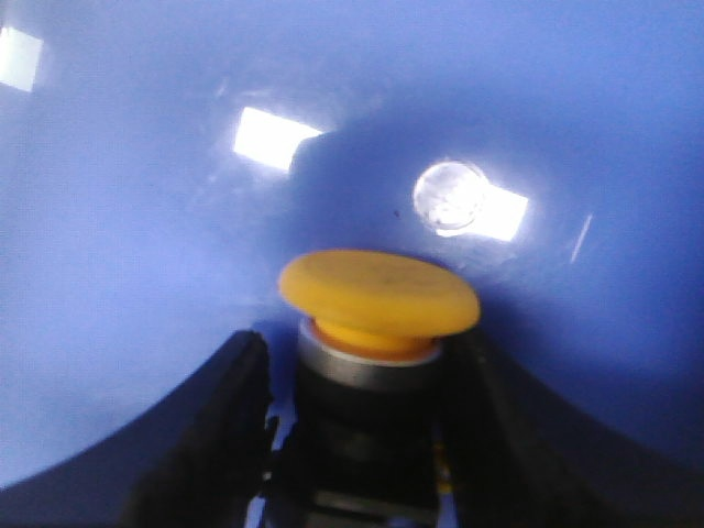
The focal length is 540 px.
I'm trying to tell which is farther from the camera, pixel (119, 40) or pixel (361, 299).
That's pixel (119, 40).
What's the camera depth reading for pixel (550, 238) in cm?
Roughly 12.1 centimeters.
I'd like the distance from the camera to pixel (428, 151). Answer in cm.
Approximately 12.2 centimeters.
